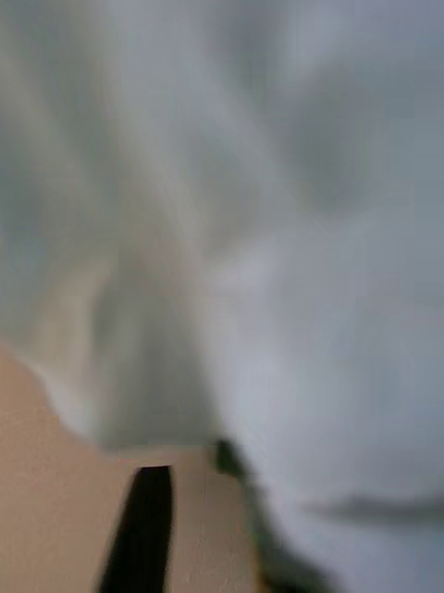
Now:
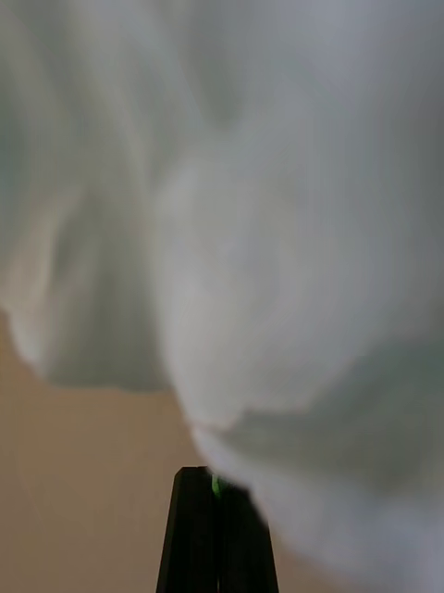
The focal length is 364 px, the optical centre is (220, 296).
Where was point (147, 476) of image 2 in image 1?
out of view
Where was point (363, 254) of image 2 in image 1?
out of view
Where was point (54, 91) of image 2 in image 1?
out of view
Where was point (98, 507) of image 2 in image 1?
out of view
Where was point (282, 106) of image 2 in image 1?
out of view
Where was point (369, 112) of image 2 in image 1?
out of view
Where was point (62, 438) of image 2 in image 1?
out of view
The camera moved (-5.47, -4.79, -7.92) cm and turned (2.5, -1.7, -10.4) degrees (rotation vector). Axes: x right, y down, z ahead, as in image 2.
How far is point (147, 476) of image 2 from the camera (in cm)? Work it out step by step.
In image 1: out of view, so can't triangulate
Depth ~ 20.5 cm
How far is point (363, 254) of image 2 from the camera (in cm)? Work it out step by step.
In image 1: out of view, so can't triangulate
Depth ~ 16.3 cm
